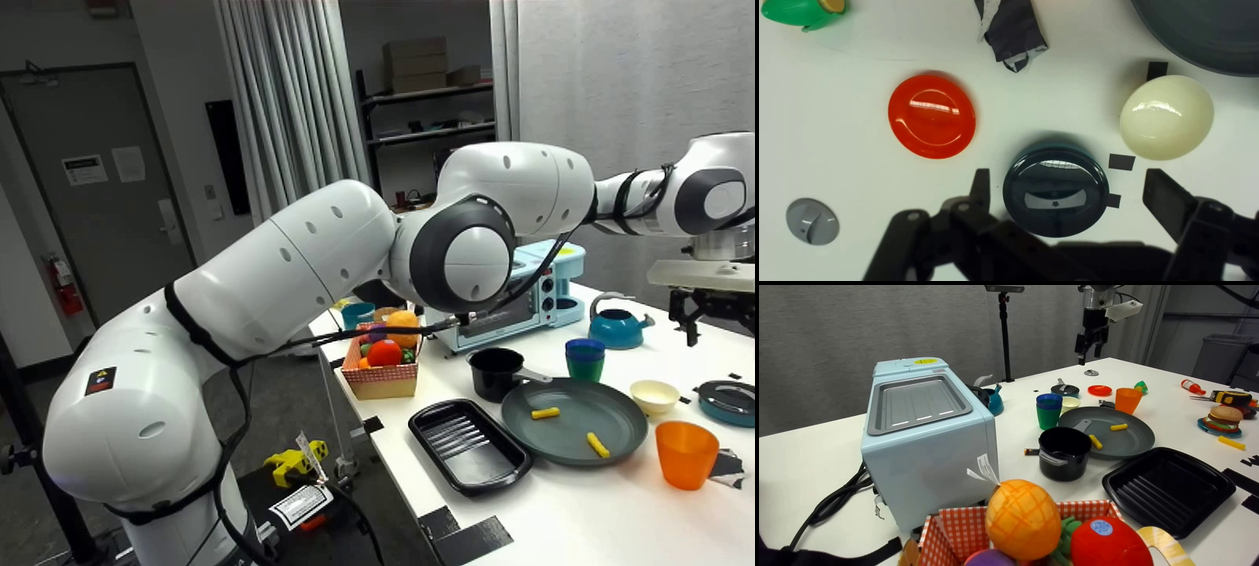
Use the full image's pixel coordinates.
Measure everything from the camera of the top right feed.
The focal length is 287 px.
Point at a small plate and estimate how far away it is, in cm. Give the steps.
Location: (1167, 117)
Endpoints: (1137, 89), (1196, 147)
Size in pixels = sqrt((1196 - 1137)^2 + (147 - 89)^2) = 83 px
Actual size: about 8.3 cm
Distance from the camera = focal length * actual size / size in pixels = 287 * 8.3 / 83 = 28.7 cm
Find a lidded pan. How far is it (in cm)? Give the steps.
Location: (1056, 183)
Endpoints: (1003, 196), (1109, 187)
Size in pixels = sqrt((1109 - 1003)^2 + (196 - 187)^2) = 106 px
Actual size: about 11.4 cm
Distance from the camera = focal length * actual size / size in pixels = 287 * 11.4 / 106 = 30.9 cm
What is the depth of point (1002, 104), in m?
0.31
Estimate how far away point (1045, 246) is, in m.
0.09
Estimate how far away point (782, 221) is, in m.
0.41
